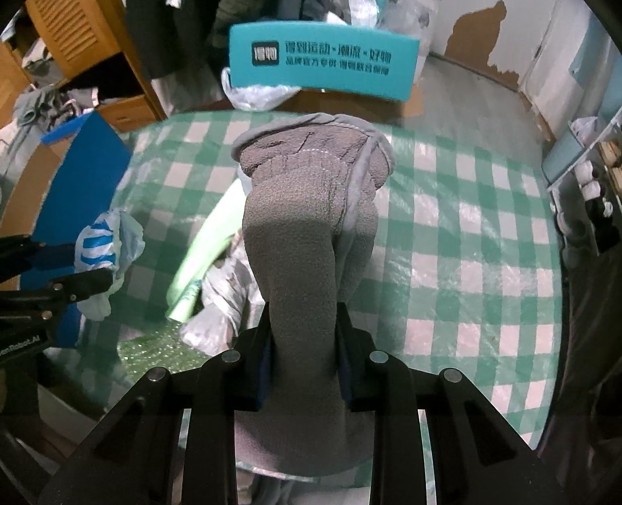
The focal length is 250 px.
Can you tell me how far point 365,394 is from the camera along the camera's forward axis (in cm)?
6.4

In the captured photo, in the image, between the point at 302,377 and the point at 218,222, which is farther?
the point at 218,222

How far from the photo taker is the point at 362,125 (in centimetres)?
11.5

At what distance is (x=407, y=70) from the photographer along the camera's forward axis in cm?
33.3

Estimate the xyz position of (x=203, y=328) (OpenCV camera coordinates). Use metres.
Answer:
(-0.085, 0.061, 0.179)

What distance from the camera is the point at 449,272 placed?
0.778 feet

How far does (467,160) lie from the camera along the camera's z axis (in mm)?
260

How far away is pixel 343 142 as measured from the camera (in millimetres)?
115

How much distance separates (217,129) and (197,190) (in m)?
0.09

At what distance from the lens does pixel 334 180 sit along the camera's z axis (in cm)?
11.4

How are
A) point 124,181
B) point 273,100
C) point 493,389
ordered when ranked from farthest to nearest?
1. point 273,100
2. point 124,181
3. point 493,389

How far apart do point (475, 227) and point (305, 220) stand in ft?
0.80

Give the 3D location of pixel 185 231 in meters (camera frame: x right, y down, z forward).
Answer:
(-0.140, -0.024, 0.251)

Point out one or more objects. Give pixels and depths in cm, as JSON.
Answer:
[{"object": "grey-brown fleece sock", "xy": [303, 245], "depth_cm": 10.4}, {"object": "counter", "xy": [476, 229], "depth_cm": 24.6}]

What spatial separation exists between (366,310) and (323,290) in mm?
143

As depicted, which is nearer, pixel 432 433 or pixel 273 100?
pixel 432 433

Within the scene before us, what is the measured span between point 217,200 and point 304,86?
0.29 m

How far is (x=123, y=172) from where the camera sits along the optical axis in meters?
0.28
